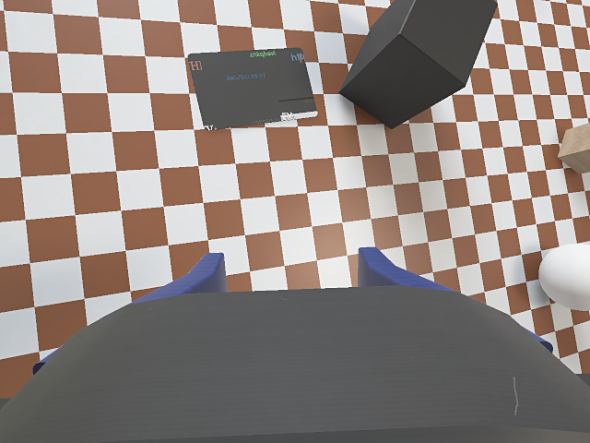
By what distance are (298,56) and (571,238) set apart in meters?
0.311

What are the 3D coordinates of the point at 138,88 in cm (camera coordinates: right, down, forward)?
(-10.1, -8.6, 23.4)

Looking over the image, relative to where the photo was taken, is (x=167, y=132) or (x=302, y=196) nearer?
(x=167, y=132)

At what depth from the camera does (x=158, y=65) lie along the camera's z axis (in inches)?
9.42

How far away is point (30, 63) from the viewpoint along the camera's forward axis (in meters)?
0.215

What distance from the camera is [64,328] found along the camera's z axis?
8.20 inches

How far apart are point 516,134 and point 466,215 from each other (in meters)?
0.103

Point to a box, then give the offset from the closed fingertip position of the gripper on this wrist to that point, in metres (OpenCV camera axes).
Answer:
[417,56], offset (0.074, -0.117, 0.093)

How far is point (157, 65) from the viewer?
9.41 inches

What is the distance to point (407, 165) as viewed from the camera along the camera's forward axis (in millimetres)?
297

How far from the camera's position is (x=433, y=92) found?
237 mm

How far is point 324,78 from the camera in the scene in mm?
279

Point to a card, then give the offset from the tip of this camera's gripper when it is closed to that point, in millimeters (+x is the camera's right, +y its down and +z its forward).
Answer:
(252, 87), offset (-30, -114, 135)

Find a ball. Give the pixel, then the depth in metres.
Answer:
[567, 276], 0.292 metres

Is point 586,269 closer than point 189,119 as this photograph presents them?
No

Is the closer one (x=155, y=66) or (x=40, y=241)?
(x=40, y=241)

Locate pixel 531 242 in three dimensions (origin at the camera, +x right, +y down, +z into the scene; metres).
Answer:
(0.218, 0.019, 0.334)

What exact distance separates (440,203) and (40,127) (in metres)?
0.290

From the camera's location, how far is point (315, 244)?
0.264 m

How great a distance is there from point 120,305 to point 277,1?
0.790 ft
